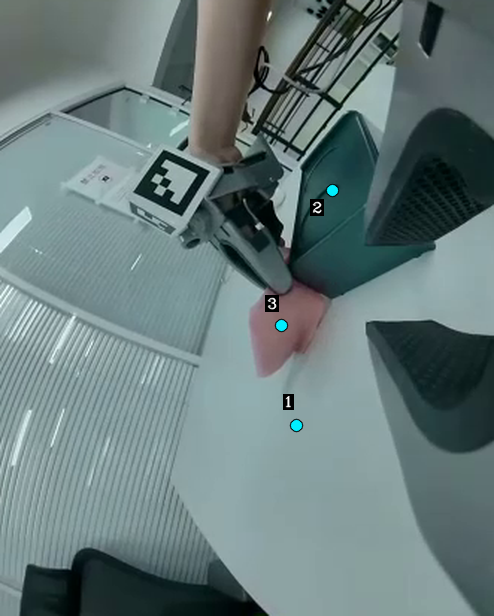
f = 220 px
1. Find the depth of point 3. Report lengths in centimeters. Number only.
26.4
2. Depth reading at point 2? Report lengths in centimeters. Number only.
23.7
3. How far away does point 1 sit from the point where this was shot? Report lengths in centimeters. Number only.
25.8
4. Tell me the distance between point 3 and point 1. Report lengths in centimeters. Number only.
12.5
